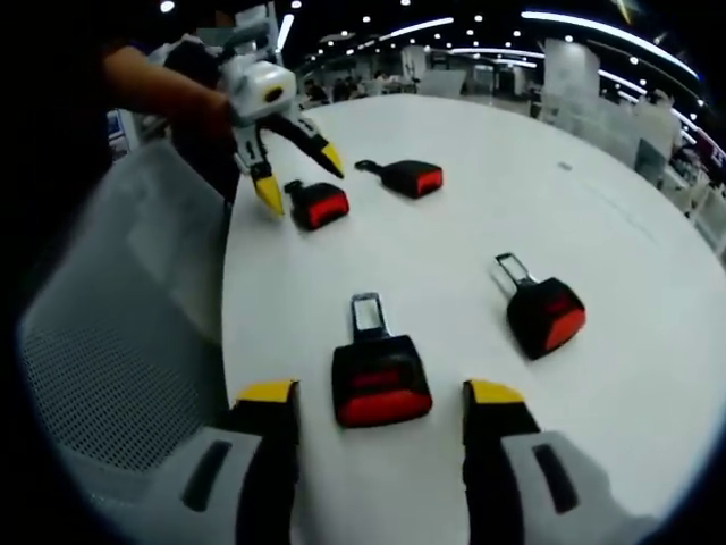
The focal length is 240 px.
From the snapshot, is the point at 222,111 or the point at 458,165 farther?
the point at 458,165

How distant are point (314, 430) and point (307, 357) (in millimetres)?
50

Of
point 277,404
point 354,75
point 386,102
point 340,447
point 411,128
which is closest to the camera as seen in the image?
point 277,404

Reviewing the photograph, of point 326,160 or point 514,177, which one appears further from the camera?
point 514,177

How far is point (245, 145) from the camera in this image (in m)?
0.22

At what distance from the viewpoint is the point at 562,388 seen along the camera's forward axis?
10.5 centimetres

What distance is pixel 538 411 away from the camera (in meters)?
0.10

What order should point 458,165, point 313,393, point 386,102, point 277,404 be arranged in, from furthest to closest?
point 386,102 → point 458,165 → point 313,393 → point 277,404

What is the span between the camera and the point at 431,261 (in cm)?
19.5

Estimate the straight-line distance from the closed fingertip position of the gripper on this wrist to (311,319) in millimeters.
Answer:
72

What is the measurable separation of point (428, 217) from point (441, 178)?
0.07m

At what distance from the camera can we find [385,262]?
20.0 cm

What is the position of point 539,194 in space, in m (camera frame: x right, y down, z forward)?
(0.234, -0.117, 0.258)

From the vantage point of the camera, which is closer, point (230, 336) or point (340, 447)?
point (340, 447)

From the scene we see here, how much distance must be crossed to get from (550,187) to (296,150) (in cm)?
53.8

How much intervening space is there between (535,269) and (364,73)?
21.420 ft

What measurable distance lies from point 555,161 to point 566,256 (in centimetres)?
35.1

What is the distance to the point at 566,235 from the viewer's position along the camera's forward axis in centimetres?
19.8

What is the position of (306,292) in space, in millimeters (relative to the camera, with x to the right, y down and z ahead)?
(-52, 11, 189)

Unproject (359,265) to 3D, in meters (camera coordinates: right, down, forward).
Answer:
(-0.010, -0.012, 0.203)

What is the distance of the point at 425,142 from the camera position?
0.43 meters

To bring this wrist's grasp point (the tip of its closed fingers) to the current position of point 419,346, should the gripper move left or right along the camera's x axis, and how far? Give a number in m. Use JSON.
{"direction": "right", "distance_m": 0.027}

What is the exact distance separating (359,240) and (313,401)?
0.15 meters

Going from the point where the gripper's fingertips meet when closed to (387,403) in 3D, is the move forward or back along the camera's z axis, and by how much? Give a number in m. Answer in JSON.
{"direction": "back", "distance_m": 0.023}

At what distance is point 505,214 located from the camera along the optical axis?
23.1 centimetres

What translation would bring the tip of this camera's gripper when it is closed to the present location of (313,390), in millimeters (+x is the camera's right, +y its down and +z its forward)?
(-39, 7, 8)

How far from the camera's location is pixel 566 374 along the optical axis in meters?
0.11
